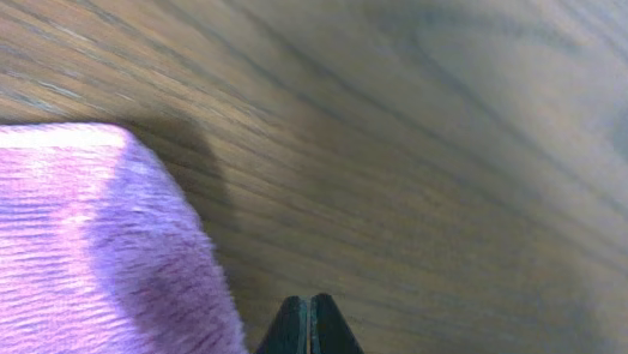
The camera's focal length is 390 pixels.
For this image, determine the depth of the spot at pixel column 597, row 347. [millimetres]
The depth is 172 mm.
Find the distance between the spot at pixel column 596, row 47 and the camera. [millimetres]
Estimated at 191 mm.
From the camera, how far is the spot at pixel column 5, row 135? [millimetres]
Roughly 94 mm.
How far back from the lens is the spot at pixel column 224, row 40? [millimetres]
It's roughly 119 mm from the lens.
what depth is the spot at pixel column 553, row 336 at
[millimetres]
Close to 162 mm.
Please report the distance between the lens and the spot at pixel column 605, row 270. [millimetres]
Around 179 mm.
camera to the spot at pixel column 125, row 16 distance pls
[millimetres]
108 mm or so.
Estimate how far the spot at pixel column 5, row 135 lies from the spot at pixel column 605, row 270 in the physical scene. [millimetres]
Best guess: 233 mm.
